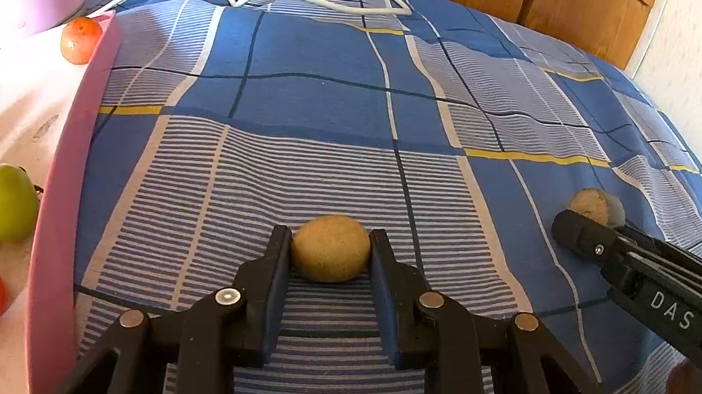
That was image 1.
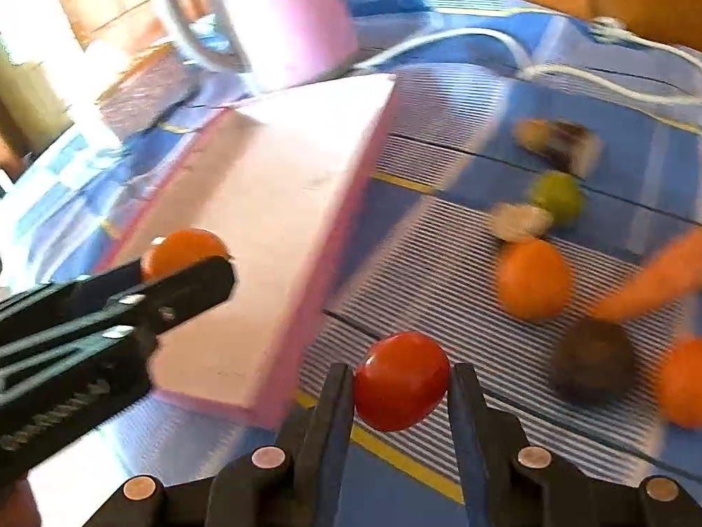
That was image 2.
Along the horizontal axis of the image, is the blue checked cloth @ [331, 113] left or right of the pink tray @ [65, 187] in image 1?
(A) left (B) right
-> (B) right
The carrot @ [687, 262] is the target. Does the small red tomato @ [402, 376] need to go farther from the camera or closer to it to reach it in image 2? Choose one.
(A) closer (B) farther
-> (B) farther
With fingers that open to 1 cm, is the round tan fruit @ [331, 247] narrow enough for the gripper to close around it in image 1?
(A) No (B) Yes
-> (A) No
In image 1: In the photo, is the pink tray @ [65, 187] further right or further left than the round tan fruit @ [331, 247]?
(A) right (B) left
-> (B) left
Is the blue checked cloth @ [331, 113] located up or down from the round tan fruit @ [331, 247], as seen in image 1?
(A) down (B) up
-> (B) up
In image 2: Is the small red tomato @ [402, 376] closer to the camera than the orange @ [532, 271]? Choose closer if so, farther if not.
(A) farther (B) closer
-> (B) closer
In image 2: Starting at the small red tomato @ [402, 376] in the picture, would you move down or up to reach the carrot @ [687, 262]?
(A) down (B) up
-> (B) up
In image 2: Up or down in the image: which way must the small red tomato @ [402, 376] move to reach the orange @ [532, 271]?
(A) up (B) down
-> (A) up
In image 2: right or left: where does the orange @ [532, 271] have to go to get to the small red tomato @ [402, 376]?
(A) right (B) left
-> (B) left
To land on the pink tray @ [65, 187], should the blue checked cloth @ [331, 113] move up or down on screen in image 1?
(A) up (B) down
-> (B) down
